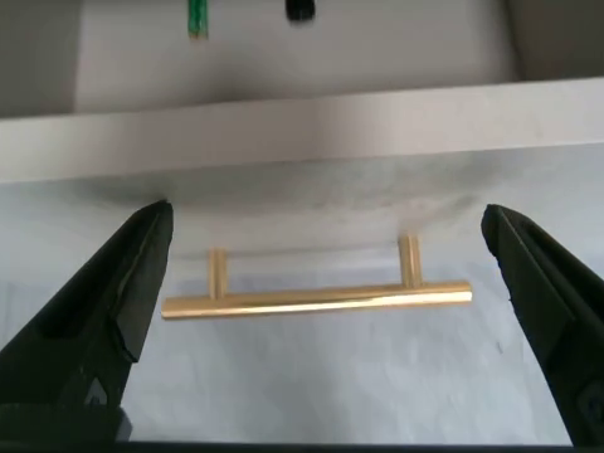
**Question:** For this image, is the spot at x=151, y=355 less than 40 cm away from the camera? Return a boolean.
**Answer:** False

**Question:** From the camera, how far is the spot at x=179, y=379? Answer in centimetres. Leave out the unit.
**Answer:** 65.8

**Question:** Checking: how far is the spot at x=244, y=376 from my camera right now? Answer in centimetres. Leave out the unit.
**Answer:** 65.0

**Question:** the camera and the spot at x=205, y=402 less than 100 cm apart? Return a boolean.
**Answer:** True

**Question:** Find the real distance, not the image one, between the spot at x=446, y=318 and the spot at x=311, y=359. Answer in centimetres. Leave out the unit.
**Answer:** 22.1

